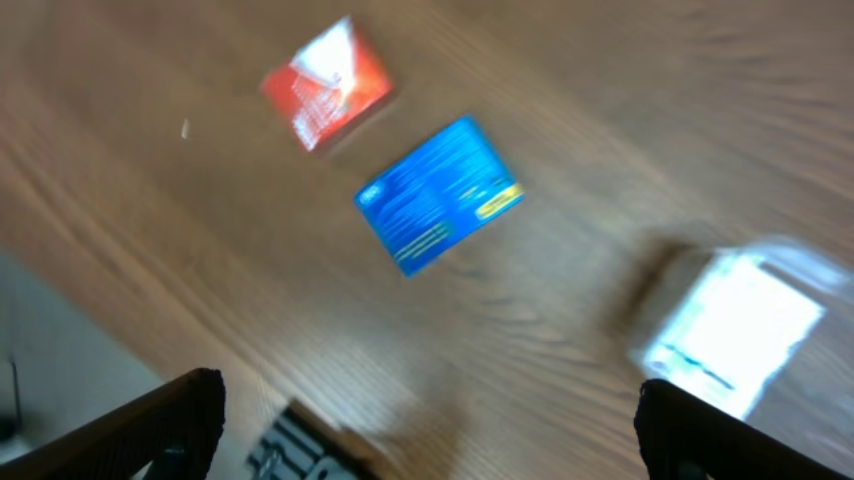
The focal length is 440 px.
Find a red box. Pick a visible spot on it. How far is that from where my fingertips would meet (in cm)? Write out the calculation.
Where the fingertips would meet: at (423, 394), depth ≈ 9.5 cm
Red box: at (322, 91), depth ≈ 35.0 cm
Forward = object depth − fingertip depth = 35.0 − 9.5 = 25.5 cm
Right of the fingertips ≈ -8.5 cm
Down from the fingertips ≈ -15.5 cm
Total distance = √(forward² + right² + down²) = √(25.5² + (-8.5)² + (-15.5)²) = 31.0 cm
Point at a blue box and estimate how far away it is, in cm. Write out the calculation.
Position in the image: (449, 187)
Edge pixels: (379, 236), (496, 155)
Apparent size = √((496 − 379)² + (236 − 155)²) = 142 px
Actual size ≈ 11.4 cm
Distance from the camera = focal length × actual size / apparent size = 440 × 11.4 / 142 = 35.3 cm
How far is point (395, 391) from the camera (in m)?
0.384
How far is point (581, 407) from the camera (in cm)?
37.2
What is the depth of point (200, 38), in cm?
38.8
